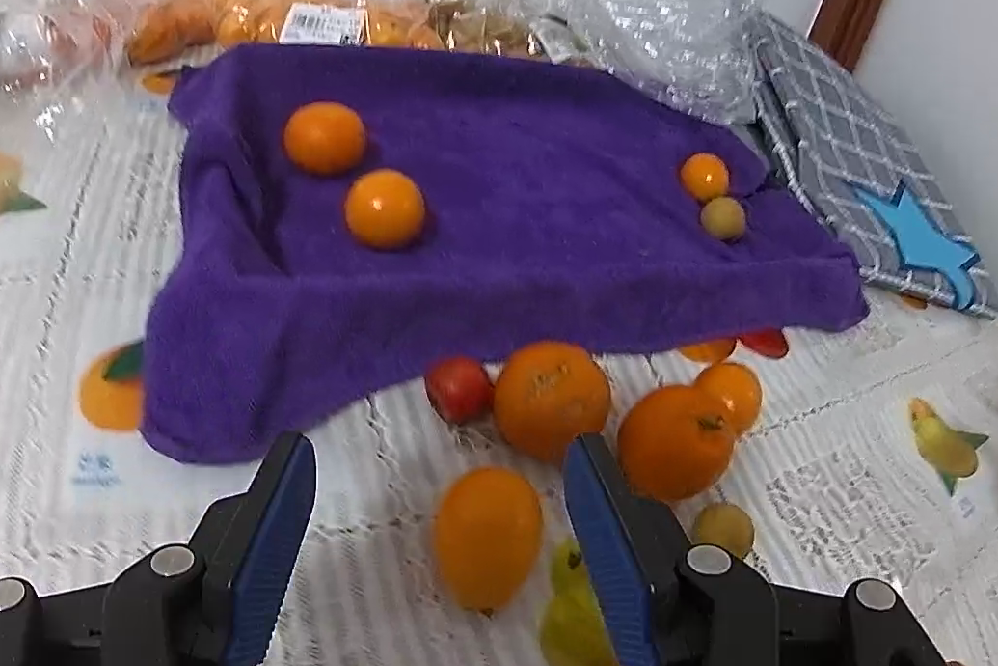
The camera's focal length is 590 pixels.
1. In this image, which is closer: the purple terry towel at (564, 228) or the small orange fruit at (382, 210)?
small orange fruit
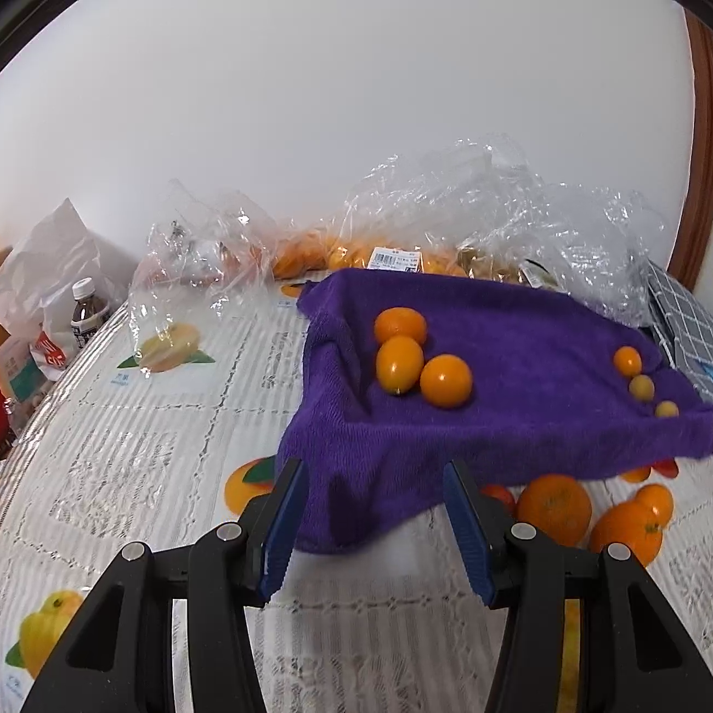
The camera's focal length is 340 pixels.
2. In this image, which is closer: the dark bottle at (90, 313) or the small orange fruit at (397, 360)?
small orange fruit
